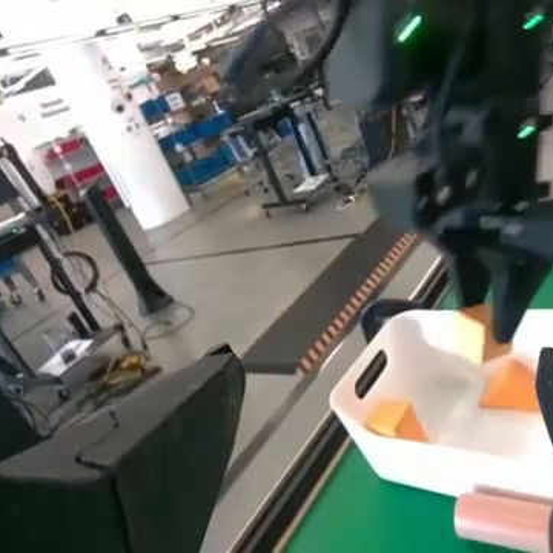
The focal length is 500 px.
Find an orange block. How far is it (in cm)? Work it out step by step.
Position in the image: (392, 421)
Endpoints: (369, 415), (420, 422)
Span in pixels = sqrt((420 - 369)^2 + (422 - 415)^2) = 51 px
Physical span: about 4.1 cm
Distance = focal length * physical span / span in pixels = 500 * 4.1 / 51 = 40.2 cm
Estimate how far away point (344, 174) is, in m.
4.93
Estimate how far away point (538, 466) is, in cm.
31.4
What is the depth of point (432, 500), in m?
0.39
